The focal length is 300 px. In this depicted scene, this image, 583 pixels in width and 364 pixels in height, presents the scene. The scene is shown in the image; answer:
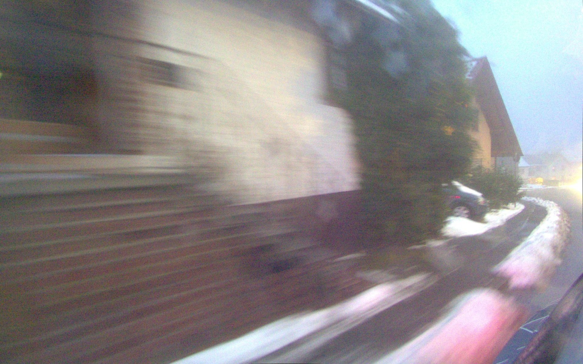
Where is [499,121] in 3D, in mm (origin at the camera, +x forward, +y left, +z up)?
(18141, -12767, 3331)

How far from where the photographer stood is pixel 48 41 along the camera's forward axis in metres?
1.85

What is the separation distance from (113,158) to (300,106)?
263cm

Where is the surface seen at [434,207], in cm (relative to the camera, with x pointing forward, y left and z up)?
(684, -333, -62)

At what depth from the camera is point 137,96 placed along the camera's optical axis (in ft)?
10.3

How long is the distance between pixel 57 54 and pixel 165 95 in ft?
4.77

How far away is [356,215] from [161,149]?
3383mm

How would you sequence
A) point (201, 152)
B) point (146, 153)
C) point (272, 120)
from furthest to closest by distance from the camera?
point (272, 120), point (201, 152), point (146, 153)

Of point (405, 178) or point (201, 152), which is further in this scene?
point (405, 178)

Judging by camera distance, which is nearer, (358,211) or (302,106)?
(302,106)

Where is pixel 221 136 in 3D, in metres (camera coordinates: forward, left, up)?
(3.78, 0.83, 0.50)

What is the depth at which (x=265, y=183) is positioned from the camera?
413 cm

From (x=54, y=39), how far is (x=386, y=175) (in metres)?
4.86

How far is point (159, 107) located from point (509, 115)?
2034 centimetres

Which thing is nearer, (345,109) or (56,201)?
(56,201)

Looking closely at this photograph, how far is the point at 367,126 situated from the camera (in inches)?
208

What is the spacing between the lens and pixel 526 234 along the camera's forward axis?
26.5ft

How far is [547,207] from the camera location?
15.0 meters

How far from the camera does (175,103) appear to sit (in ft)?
11.0

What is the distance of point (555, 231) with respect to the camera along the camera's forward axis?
757cm

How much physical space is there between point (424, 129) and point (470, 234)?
3381 mm

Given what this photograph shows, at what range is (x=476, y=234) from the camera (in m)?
7.25

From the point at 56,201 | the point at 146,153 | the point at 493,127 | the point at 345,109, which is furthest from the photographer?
the point at 493,127
